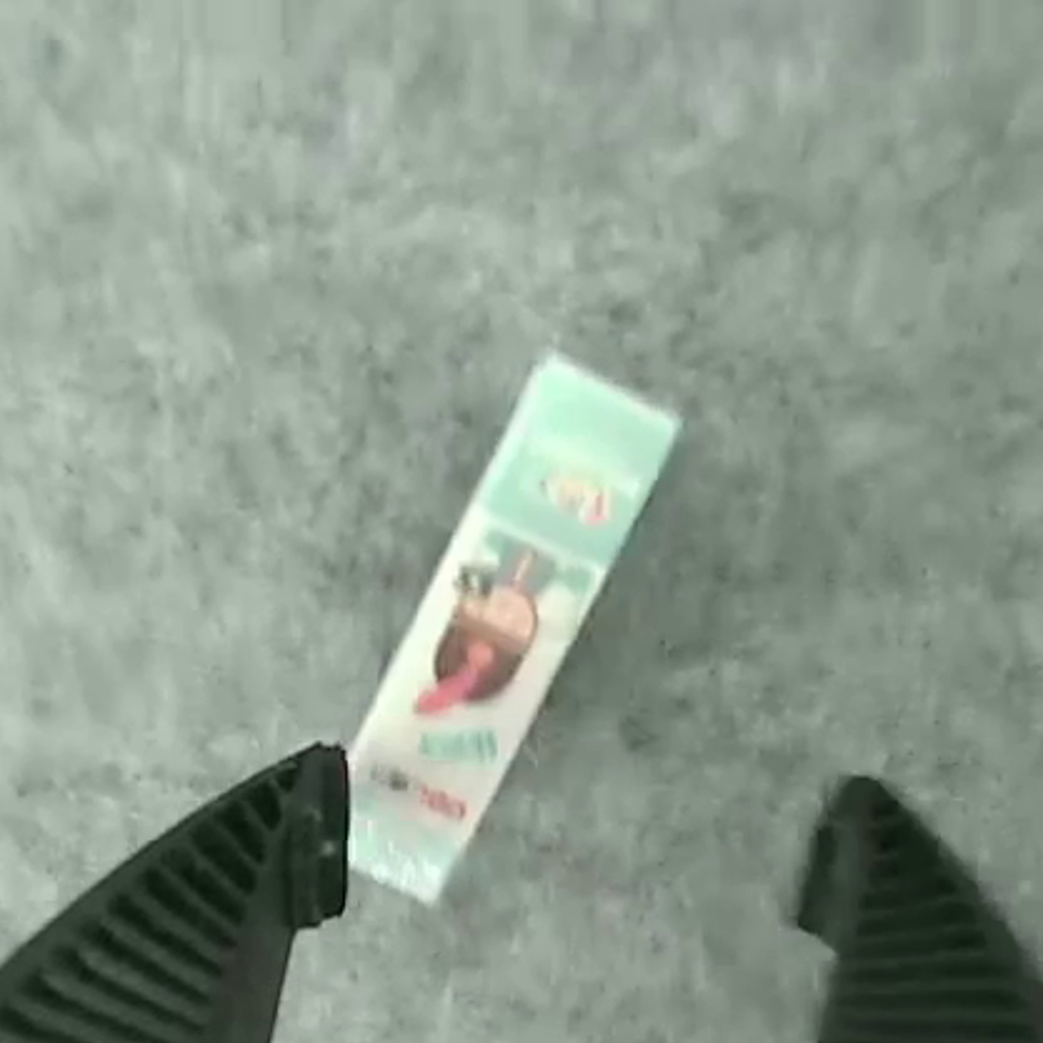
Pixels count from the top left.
For the small eraser, the width is 0.7 in.
Lengthwise, the small eraser comes in at around 2.7 in.
From the viewpoint of this photo, the small eraser is 5.1 in away.
